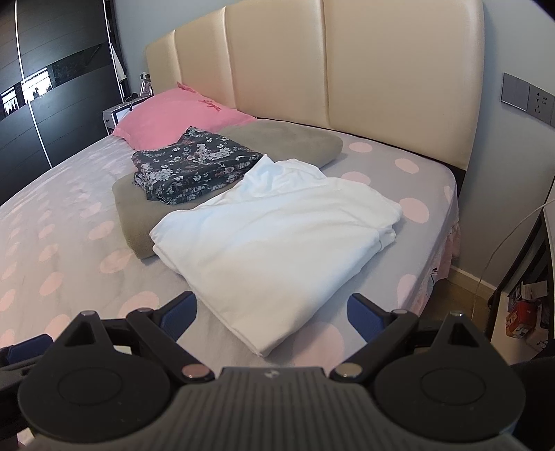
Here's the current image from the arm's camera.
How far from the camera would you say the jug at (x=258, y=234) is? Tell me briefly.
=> I don't see the jug anywhere in the frame.
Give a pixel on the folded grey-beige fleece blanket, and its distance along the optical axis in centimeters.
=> (x=139, y=215), 42.9 cm
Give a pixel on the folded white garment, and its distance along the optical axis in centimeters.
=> (x=278, y=243), 35.3 cm
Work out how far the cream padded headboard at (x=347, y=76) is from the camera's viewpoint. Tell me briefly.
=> The cream padded headboard at (x=347, y=76) is at a depth of 67.9 cm.
